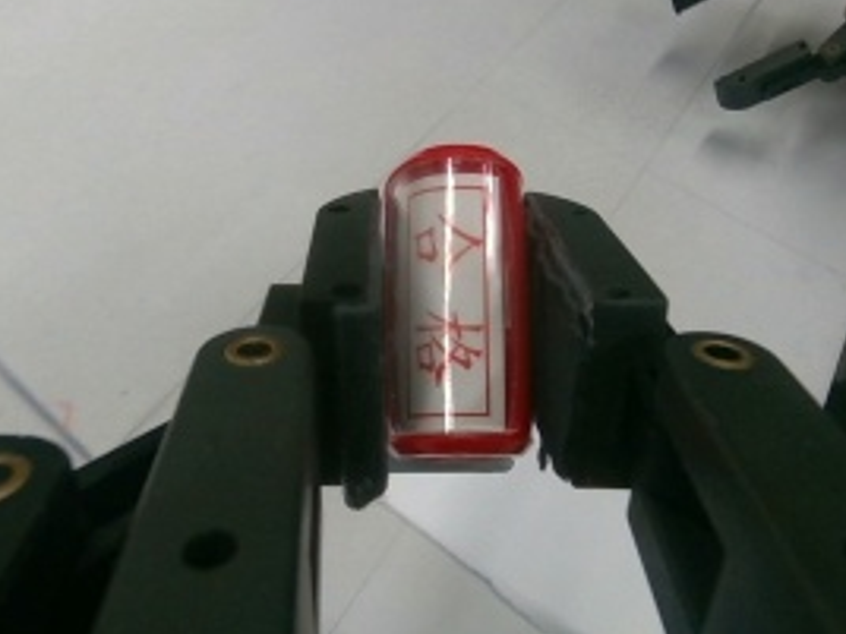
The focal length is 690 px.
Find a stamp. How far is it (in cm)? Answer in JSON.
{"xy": [456, 310], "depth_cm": 10.3}
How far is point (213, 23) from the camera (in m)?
0.349
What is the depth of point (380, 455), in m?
0.091
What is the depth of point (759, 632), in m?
0.057
